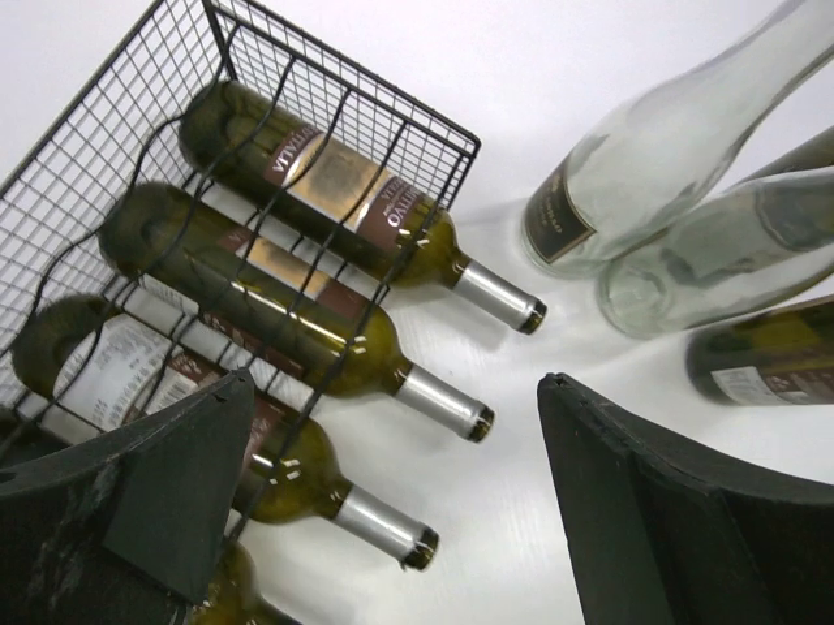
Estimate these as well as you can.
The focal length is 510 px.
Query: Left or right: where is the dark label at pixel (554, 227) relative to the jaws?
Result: right
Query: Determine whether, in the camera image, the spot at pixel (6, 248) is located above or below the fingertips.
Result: above
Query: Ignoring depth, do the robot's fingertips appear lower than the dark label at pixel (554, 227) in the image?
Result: yes
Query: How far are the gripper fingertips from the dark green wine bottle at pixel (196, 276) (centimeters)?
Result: 23.4 cm
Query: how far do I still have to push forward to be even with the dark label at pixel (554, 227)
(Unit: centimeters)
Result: 21.4 cm
